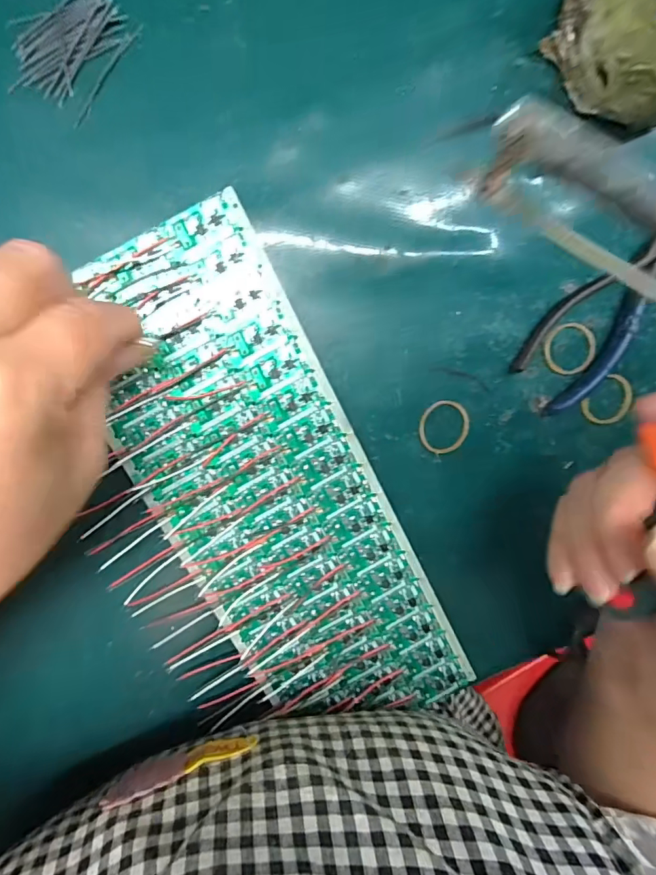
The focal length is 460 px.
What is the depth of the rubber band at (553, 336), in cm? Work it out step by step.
Opposite edges: (541, 348), (597, 348)
True size ~ 3.2 cm
Apparent size = 597 - 541 = 56 px
Distance = focal length * true size / apparent size = 460 * 3.2 / 56 = 26.3 cm
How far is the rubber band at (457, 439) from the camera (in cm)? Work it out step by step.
Opposite edges: (443, 399), (443, 455)
True size ~ 3.2 cm
Apparent size = 455 - 399 = 56 px
Distance = focal length * true size / apparent size = 460 * 3.2 / 56 = 26.3 cm
